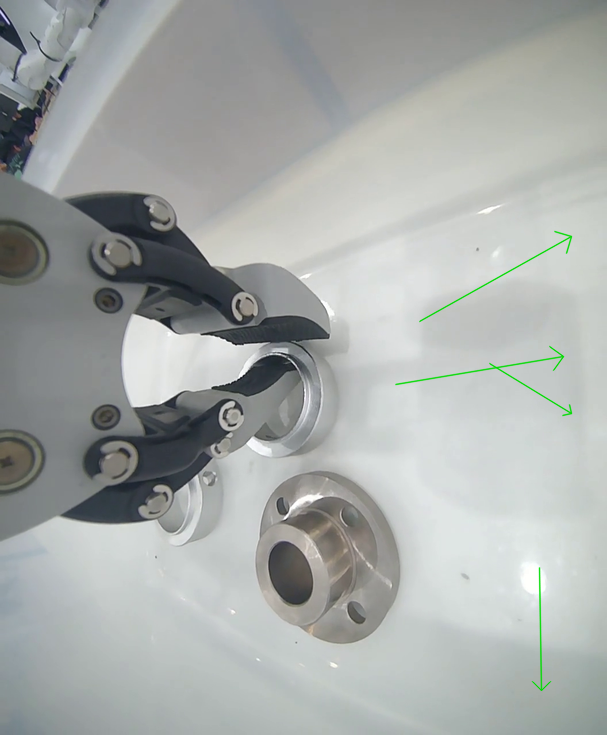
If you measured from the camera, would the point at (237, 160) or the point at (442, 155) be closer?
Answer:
point at (442, 155)
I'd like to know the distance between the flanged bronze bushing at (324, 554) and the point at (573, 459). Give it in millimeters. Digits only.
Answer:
75
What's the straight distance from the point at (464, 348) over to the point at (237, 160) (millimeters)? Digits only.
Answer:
152
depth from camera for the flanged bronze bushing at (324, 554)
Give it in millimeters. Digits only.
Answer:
82
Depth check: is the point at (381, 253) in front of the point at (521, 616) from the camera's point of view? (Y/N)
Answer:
N
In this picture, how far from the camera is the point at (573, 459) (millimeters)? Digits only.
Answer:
69
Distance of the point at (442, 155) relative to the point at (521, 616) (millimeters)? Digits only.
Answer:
158
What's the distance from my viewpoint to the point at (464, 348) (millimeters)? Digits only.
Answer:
90
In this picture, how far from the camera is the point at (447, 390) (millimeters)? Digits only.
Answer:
91
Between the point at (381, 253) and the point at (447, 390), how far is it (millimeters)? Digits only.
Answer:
61
